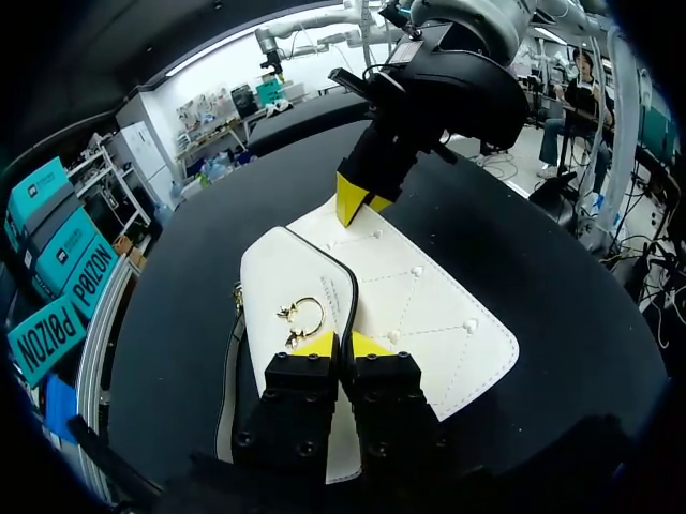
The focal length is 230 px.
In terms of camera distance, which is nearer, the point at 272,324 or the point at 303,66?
the point at 272,324

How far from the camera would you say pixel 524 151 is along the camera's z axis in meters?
1.669

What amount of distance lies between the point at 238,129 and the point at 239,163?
82.7cm

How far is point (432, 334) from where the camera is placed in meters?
0.103

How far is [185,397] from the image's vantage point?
15.6cm

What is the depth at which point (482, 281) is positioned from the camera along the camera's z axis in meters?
0.168

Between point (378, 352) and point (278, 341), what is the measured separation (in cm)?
6.8

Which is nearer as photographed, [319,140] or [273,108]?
[319,140]

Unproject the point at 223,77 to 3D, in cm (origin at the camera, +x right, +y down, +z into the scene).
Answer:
(-248.7, -371.2, 315.6)

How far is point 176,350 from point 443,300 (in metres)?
0.285

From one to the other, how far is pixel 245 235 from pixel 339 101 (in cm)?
117.1

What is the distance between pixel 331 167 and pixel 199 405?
1.368 ft

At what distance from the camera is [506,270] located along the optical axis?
166 millimetres

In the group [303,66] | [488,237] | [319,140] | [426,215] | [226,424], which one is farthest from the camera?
[303,66]

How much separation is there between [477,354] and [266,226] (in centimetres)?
30.7

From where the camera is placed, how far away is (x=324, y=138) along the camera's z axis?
56.8 centimetres

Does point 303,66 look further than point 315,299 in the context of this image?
Yes

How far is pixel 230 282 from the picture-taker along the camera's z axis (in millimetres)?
258

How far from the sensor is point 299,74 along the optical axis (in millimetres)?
3408

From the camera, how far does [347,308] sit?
121 millimetres

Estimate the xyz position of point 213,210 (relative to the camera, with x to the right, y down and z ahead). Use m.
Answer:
(-0.290, -0.101, 0.448)

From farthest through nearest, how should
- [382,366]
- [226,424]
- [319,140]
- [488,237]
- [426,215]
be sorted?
[319,140] > [426,215] > [488,237] > [226,424] > [382,366]

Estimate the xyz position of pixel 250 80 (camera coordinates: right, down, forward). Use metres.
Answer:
(-1.907, -3.608, 3.382)
